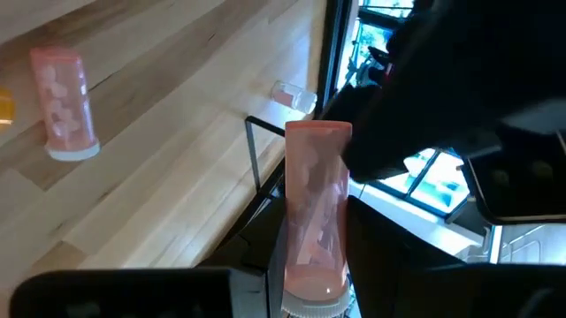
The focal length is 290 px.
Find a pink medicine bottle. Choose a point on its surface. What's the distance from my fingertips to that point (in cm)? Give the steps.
Where the fingertips would meet: at (317, 208), depth ≈ 10.9 cm
Pink medicine bottle: at (73, 146), depth ≈ 17.1 cm
Forward = object depth - fingertip depth = 17.1 - 10.9 = 6.2 cm
Right of the fingertips ≈ -14.0 cm
Down from the fingertips ≈ -2.7 cm
Total distance = √(forward² + right² + down²) = √(6.2² + (-14.0)² + (-2.7)²) = 15.5 cm
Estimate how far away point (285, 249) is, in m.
0.093
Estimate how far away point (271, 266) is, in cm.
6.5
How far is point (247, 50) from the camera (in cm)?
32.4
